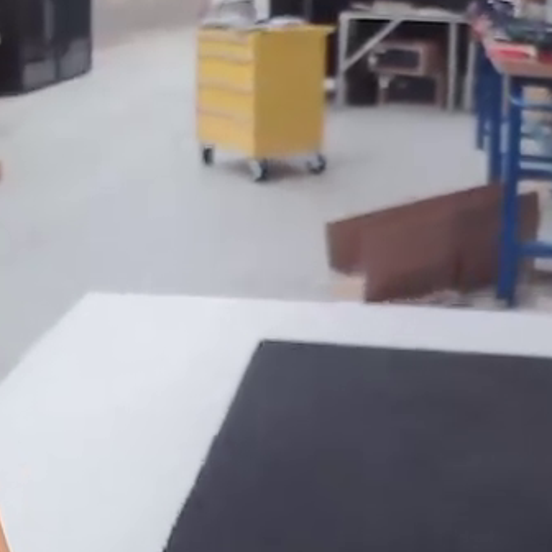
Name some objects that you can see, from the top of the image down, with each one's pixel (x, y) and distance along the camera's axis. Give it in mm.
1. grey metal table: [391, 18]; 7500 mm
2. yellow tool cabinet: [260, 91]; 4846 mm
3. brown cardboard box: [450, 240]; 3177 mm

